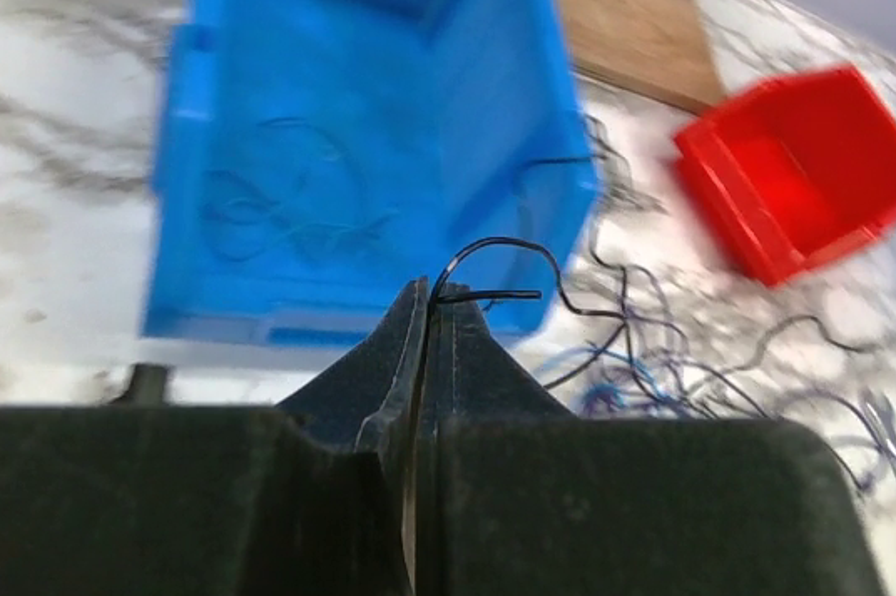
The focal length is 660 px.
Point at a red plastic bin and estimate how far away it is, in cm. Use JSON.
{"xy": [799, 169], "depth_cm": 53.5}
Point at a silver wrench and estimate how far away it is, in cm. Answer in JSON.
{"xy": [876, 406], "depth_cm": 43.7}
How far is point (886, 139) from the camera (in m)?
0.485
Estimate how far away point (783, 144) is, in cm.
53.8
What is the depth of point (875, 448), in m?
0.417
